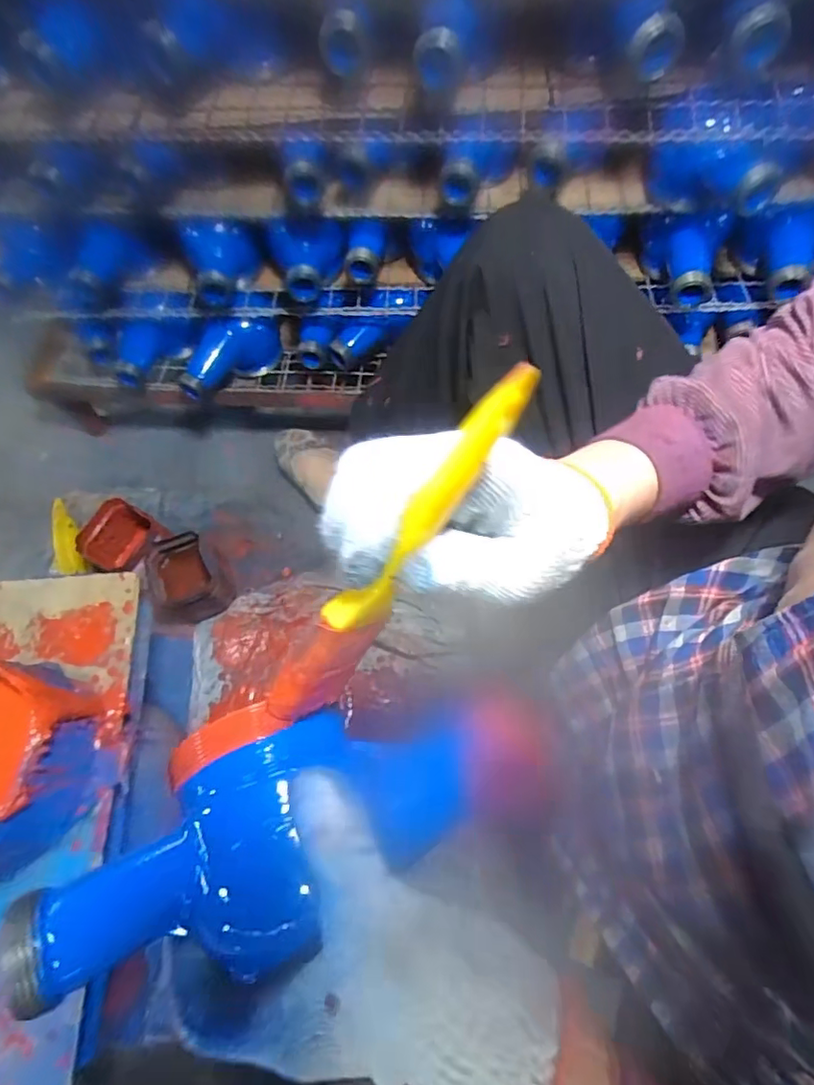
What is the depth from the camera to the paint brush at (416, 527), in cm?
20.4
